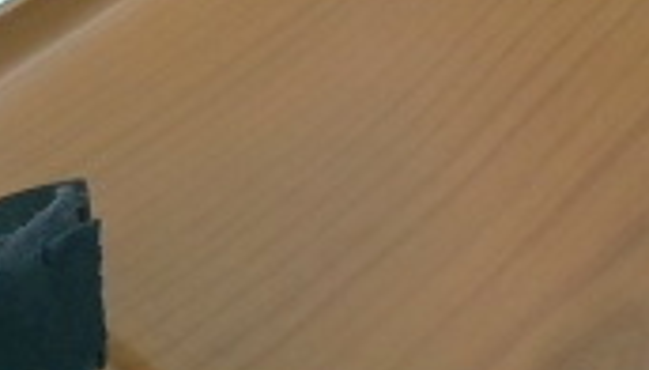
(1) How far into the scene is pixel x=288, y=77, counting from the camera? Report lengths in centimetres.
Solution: I'd estimate 18.8 centimetres.
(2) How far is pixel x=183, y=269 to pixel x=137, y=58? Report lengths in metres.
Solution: Roughly 0.055 metres.
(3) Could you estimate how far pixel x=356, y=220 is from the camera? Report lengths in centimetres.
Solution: Somewhere near 16.6 centimetres.
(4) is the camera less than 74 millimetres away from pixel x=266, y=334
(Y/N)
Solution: N
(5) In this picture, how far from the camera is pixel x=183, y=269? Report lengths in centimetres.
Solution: Around 15.9 centimetres.
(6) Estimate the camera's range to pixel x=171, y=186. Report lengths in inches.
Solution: The depth is 6.7 inches.
